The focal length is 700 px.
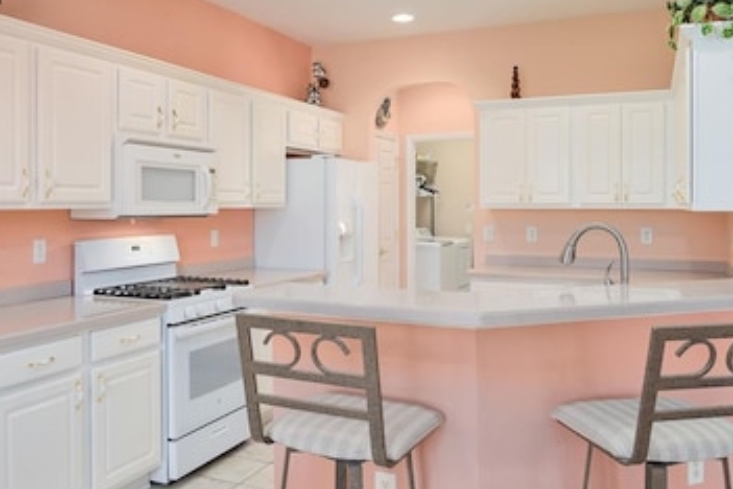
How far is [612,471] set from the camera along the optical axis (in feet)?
7.81

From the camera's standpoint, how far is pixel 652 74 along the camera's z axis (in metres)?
4.87

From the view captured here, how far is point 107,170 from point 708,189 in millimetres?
2729

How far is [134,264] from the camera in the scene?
12.6ft

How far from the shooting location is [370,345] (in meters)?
1.74

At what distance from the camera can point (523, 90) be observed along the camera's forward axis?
5181mm

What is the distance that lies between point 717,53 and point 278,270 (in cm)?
308

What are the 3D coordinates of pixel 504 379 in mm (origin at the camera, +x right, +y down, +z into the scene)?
(425, 414, 2218)

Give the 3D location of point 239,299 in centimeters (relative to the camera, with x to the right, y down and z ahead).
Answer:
(-42, 18, 229)

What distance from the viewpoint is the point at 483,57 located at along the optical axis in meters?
5.33

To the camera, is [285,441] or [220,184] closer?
[285,441]

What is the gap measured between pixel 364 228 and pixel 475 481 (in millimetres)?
3277

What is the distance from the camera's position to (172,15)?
423 centimetres

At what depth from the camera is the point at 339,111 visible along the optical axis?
19.0ft

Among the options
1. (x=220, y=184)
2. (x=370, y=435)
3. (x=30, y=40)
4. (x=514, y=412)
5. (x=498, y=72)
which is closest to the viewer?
(x=370, y=435)

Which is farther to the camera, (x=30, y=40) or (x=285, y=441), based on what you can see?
(x=30, y=40)

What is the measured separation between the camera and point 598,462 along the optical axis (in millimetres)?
2364

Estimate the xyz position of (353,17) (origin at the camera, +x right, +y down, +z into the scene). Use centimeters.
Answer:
(-9, -165, 500)

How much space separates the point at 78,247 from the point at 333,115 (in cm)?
257

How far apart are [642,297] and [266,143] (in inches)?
118

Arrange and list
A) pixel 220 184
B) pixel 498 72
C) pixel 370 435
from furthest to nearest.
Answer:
pixel 498 72
pixel 220 184
pixel 370 435

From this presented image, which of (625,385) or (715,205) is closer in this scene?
(625,385)

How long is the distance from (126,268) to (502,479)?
242 centimetres
